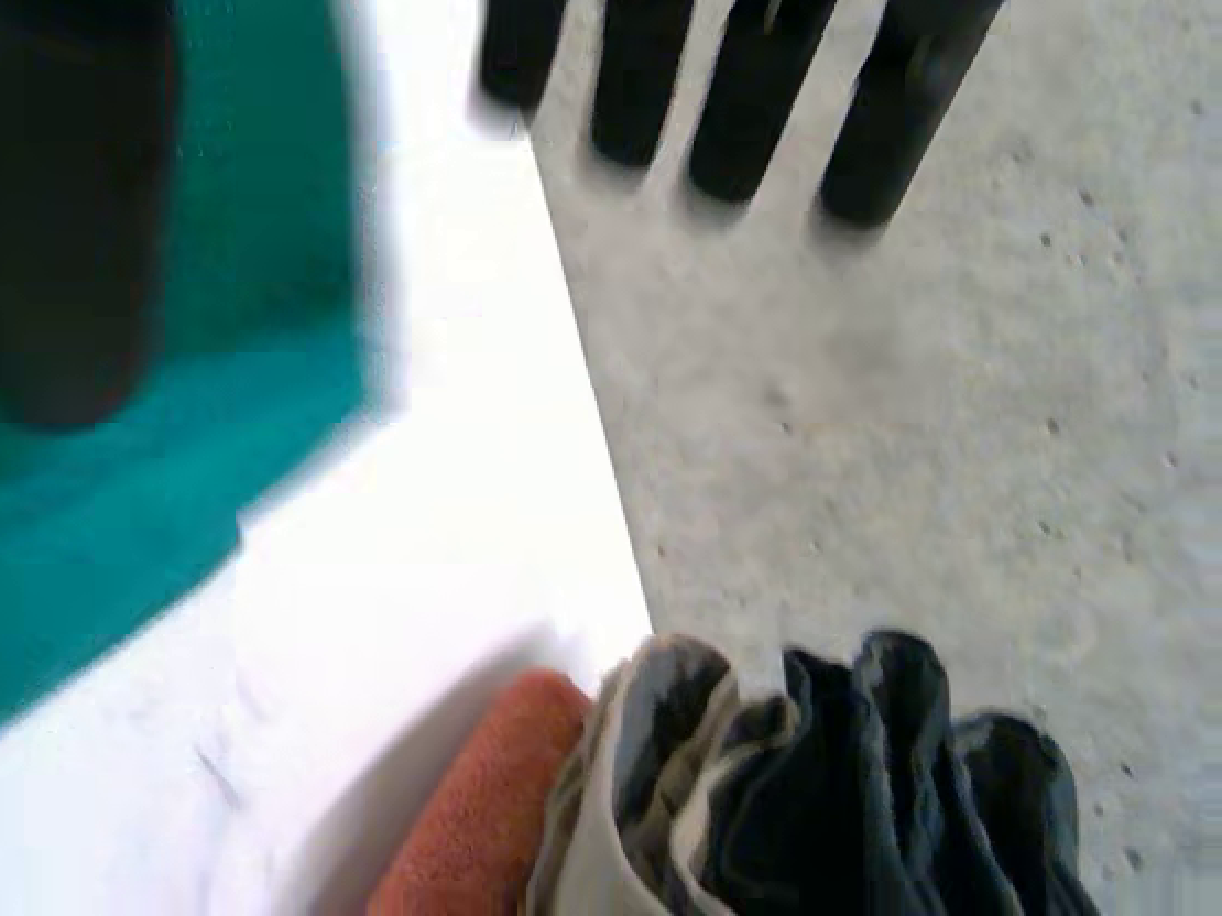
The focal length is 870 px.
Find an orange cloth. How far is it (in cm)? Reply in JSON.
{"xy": [465, 859], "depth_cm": 19.7}
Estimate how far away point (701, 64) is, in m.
0.502
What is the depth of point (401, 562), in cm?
27.5
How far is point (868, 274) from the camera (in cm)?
49.0
